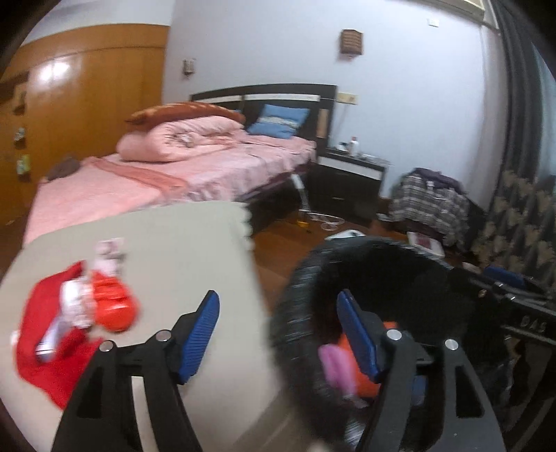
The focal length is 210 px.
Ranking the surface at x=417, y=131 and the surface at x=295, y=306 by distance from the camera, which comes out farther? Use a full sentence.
Measured from the camera, the farther of the surface at x=417, y=131 and the surface at x=295, y=306 is the surface at x=417, y=131.
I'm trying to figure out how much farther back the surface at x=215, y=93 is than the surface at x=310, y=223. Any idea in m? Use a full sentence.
Taking the surface at x=310, y=223 as the reference, the surface at x=215, y=93 is farther away by 0.5m.
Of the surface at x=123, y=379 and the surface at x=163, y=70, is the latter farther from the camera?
Yes.
